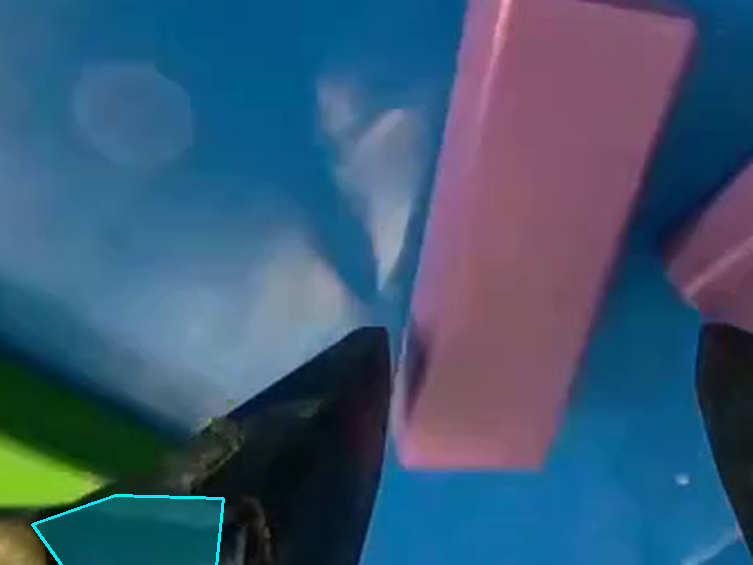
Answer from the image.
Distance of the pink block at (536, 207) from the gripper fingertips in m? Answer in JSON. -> {"result_m": 0.025}
